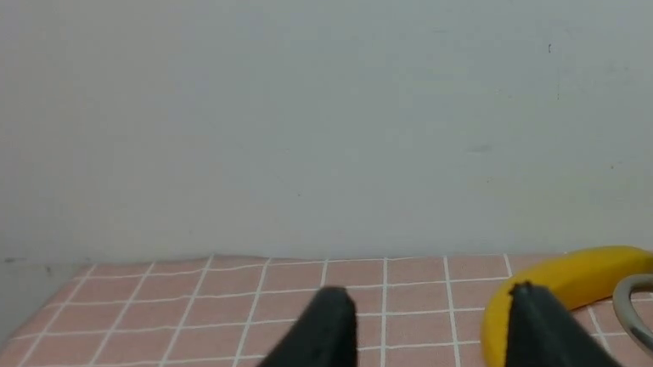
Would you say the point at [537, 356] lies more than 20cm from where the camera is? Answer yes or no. No.
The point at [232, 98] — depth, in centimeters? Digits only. 56.3
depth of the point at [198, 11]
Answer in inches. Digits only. 21.2
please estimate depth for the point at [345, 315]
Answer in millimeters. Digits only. 103
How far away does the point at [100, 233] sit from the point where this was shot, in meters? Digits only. 0.625
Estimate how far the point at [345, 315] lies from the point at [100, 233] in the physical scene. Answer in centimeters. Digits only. 55.1
